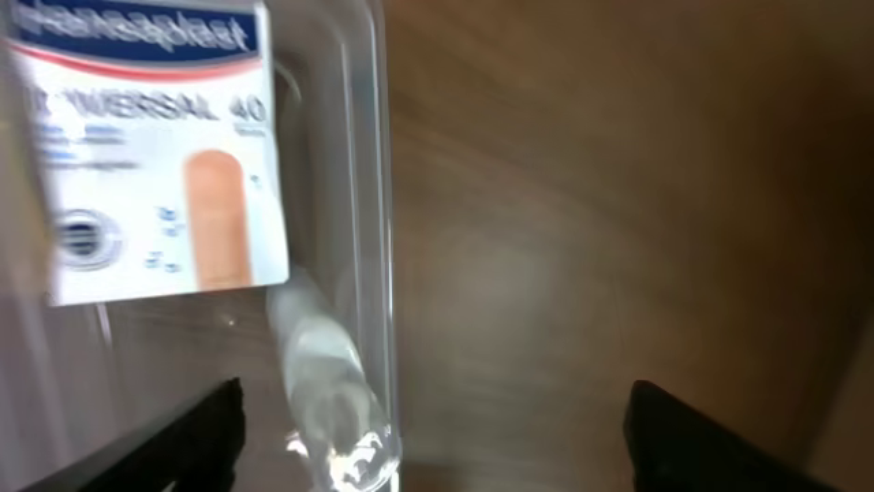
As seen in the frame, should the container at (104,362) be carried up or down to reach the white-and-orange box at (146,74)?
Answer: up
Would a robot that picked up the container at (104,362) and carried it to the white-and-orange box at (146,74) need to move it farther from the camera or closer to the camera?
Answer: closer
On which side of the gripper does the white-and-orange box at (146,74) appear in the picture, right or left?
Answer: left
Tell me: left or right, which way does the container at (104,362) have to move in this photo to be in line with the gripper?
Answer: right
